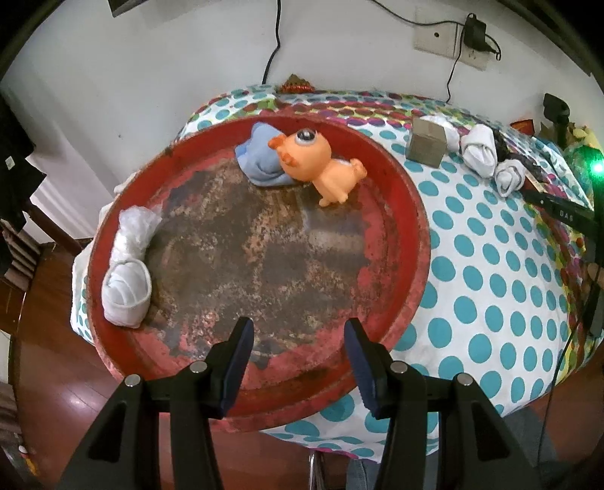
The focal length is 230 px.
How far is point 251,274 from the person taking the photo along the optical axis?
0.19 meters

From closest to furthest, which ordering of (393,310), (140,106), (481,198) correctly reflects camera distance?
1. (393,310)
2. (481,198)
3. (140,106)

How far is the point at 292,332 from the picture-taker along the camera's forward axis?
0.16 metres

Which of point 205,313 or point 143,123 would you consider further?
point 143,123

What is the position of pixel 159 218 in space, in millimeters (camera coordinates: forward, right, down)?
(190, -131, -40)

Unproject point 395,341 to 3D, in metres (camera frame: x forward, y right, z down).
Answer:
(0.116, 0.054, 0.045)

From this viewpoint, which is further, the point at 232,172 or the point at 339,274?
the point at 232,172

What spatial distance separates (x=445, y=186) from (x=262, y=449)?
846mm

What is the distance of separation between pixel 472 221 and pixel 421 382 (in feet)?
0.68

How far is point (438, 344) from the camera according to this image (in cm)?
14.3

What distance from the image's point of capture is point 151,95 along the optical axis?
35.6cm

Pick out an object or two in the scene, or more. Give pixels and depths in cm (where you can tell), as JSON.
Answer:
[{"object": "white sock roll", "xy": [126, 290], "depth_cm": 14.6}, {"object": "wooden floor", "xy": [49, 377]}, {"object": "worn red tray", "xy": [411, 210], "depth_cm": 16.5}, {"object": "orange toy", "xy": [317, 158], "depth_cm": 17.0}, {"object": "blue cloth", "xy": [256, 161], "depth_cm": 21.1}]

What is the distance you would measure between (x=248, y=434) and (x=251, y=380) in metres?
0.69

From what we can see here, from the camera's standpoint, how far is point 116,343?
5.67 inches

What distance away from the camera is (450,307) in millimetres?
155

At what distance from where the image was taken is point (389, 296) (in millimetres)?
163

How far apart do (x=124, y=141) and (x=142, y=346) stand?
632 mm

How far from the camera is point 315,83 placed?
0.36 meters
